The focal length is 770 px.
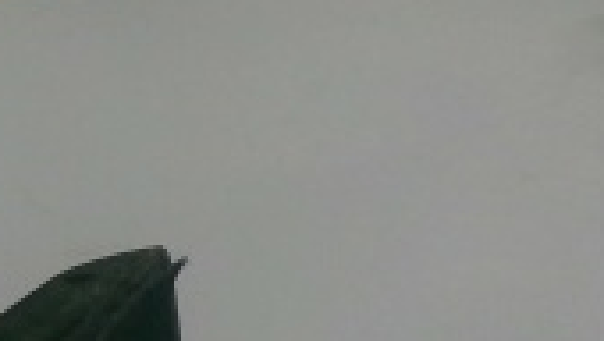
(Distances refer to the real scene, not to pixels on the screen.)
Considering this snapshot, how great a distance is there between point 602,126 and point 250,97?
141 mm

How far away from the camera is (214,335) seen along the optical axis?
0.207 m

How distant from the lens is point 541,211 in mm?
248

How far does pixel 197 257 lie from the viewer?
0.235 meters

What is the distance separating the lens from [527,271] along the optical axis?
0.222m

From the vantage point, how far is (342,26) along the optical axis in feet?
1.258

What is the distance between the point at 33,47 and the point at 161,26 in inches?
2.13

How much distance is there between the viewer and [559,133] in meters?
0.292

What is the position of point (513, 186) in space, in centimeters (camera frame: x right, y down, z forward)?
(7.3, 0.5, 26.1)

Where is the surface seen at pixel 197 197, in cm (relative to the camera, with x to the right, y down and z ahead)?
(-3.2, 0.9, 26.2)

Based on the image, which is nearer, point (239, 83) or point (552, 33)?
point (239, 83)

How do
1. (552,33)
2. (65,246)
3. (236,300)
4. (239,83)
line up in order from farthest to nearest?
(552,33)
(239,83)
(65,246)
(236,300)

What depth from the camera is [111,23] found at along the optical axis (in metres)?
0.383

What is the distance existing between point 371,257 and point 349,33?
0.170 metres

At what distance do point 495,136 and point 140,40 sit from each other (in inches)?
6.56

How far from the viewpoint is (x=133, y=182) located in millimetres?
270

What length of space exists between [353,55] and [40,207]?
153mm

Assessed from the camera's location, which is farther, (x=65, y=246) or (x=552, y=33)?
(x=552, y=33)

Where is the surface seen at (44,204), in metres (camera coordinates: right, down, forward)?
(-0.077, 0.011, 0.261)

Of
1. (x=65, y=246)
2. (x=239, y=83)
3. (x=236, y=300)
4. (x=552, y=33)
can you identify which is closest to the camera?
(x=236, y=300)

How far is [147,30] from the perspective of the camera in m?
0.378

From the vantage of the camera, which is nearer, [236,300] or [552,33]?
[236,300]

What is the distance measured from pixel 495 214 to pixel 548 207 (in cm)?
2.0
